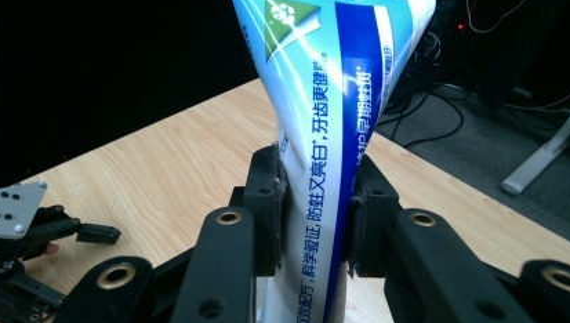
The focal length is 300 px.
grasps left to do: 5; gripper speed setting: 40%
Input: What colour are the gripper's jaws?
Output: The gripper's jaws are black.
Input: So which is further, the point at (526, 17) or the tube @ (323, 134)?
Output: Checking the point at (526, 17) against the tube @ (323, 134), the farther from the camera turns out to be the point at (526, 17).
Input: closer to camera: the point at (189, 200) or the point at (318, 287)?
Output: From the camera's viewpoint, the closer of the point at (189, 200) and the point at (318, 287) is the point at (318, 287).
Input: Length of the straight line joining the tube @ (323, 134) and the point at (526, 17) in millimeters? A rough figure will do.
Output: The distance from the tube @ (323, 134) to the point at (526, 17) is 1518 mm.
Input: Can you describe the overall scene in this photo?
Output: A gripper is holding a tube upright above a table. Part of another mechanical device is visible at the left edge. Beyond the table, cables lie on the floor and the background is mostly dark.
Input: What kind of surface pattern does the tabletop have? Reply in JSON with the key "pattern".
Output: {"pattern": "wood grain"}
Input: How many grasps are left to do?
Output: There are 5 grasps left to do.
